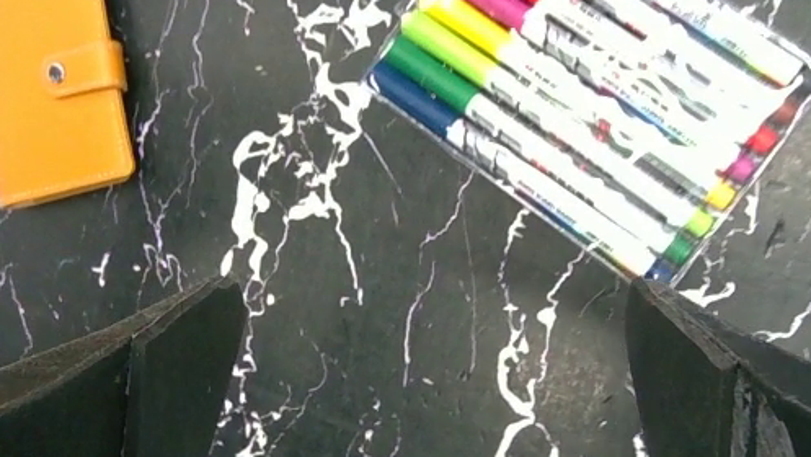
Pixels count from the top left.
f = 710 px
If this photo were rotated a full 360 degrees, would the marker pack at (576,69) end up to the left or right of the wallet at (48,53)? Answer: Right.
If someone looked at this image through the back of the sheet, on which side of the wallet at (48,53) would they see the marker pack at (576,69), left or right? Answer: Left.
